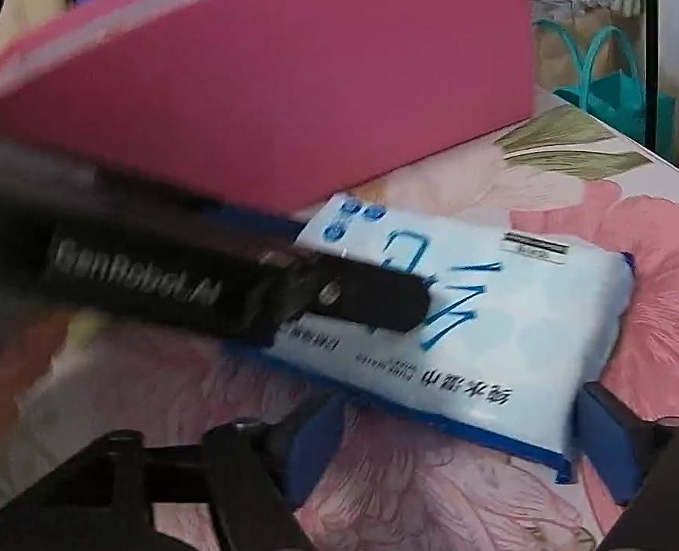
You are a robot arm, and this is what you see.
The range from the camera to the point at <508, 330> is 5.8 inches.
The point at <650, 283> lies at a distance from the point at <42, 87> of about 9.6 inches.
As the crow flies, the point at <319, 349> to the point at <82, 482> is 4.1 inches.
For the point at <82, 482> versus the point at <581, 252>, closer to the camera is the point at <82, 482>.
Depth comparison of the point at <650, 283> and the point at <461, 516>: the farther is the point at <650, 283>.
